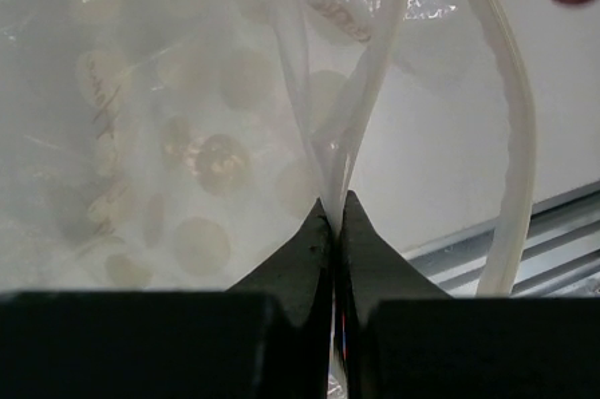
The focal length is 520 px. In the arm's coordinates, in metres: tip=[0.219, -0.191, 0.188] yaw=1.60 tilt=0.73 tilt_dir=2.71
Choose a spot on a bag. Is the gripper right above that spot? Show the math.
Bag: pixel (169, 46)
Spot straight below the gripper: (228, 101)
Error right in the image ≈ -0.031 m
Error up in the image ≈ 0.034 m
Image right, in the arm's axes = (cos(yaw), sin(yaw)) = (cos(1.60), sin(1.60)) = (-0.029, 1.000)
Image up, in the arm's axes = (-sin(yaw), cos(yaw)) = (-1.000, -0.029)
Move = error right × image right + error up × image up = -0.031 × (-0.029, 1.000) + 0.034 × (-1.000, -0.029) = (-0.033, -0.032) m
New position = tip + move = (0.219, -0.191) + (-0.033, -0.032) = (0.186, -0.223) m
Length of the move = √((-0.033)² + (-0.032)²) = 0.046 m
Lined up (within 0.02 m)? 0.046 ≥ 0.02, so no
